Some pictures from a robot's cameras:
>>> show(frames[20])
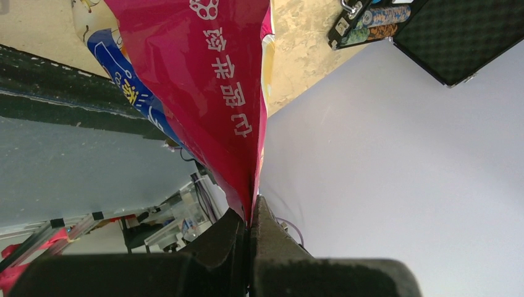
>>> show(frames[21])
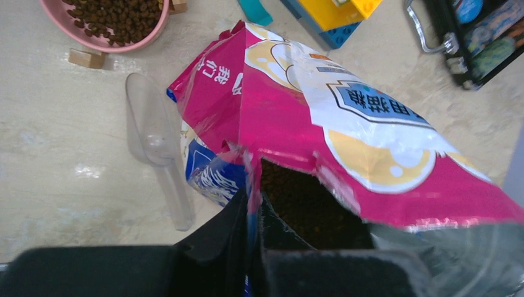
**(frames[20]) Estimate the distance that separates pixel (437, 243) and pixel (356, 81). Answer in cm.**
49.5 centimeters

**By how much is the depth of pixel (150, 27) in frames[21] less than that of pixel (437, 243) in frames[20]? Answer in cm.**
38.3 centimeters

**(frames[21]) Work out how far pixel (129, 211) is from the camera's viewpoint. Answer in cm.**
38.9 centimeters

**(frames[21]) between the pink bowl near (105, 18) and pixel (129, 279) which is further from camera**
the pink bowl near (105, 18)

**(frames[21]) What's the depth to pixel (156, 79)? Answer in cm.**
35.4 centimeters

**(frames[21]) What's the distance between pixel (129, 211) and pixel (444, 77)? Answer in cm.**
57.3 centimeters

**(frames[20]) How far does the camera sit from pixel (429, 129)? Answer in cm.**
71.2 centimeters

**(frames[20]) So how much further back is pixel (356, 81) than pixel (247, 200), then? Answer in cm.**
67.7 centimeters

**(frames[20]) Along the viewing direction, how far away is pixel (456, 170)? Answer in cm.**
68.2 centimeters

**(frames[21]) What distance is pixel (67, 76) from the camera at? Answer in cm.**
32.7 centimeters

